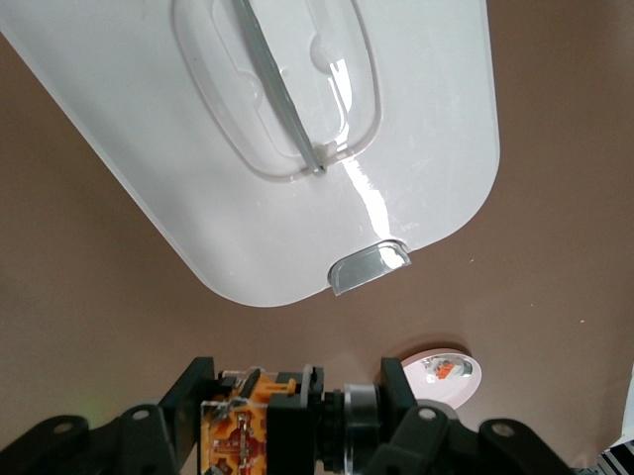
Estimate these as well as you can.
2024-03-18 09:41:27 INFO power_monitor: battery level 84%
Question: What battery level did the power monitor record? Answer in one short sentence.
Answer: The recorded battery level was 84%.

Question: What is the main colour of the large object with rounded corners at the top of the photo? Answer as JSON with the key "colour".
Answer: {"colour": "white"}

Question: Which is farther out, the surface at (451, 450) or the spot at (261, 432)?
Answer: the spot at (261, 432)

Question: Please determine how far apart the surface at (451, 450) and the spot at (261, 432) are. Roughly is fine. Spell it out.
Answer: six centimetres

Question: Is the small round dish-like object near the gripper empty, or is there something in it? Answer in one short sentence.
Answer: There is something in it.

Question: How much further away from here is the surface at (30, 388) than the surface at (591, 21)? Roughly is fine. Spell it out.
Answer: thirteen centimetres

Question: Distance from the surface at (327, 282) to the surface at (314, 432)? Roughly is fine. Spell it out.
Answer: seventeen centimetres

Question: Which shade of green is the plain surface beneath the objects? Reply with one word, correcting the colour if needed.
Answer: Brown

